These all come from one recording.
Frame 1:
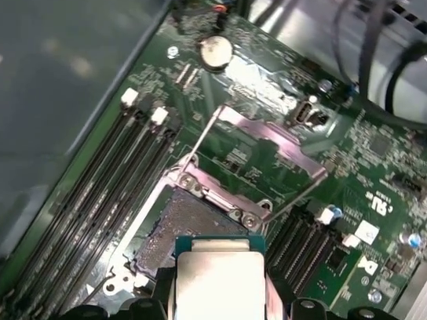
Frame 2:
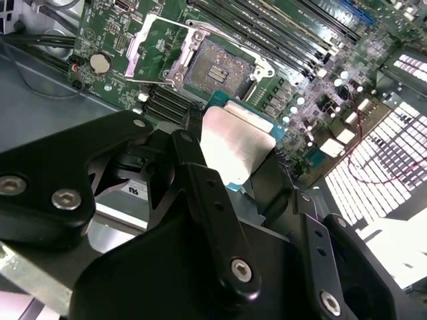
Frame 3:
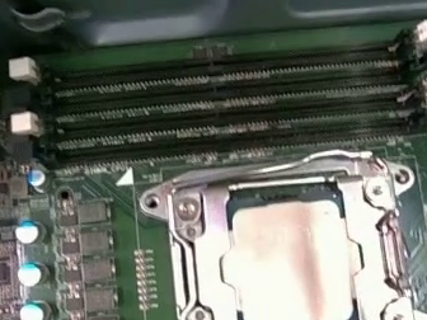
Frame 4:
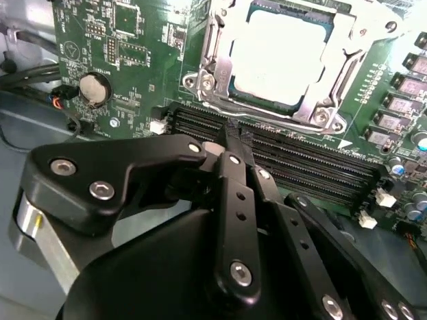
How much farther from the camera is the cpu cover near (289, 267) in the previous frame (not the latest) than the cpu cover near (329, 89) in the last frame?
2.8 cm
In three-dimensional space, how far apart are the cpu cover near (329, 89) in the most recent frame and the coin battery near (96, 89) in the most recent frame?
around 14.9 cm
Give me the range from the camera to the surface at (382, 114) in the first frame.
around 19.7 cm
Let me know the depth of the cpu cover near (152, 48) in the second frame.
around 27.0 cm
